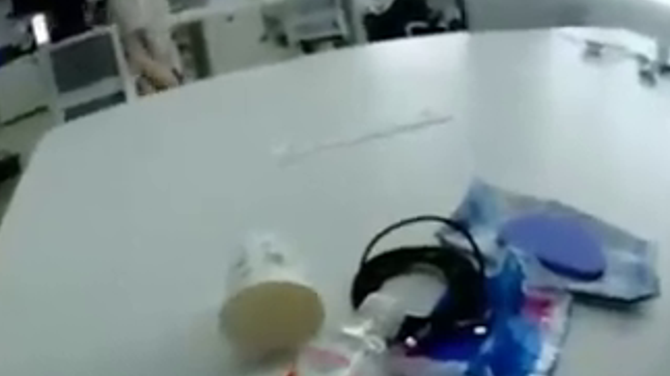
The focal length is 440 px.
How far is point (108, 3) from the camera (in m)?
2.112
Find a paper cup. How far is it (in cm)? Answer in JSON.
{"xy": [274, 308], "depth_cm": 30.6}
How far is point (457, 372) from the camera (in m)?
0.251
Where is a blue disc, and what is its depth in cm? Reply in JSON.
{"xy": [561, 242], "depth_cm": 37.1}
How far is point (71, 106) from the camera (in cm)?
208.8
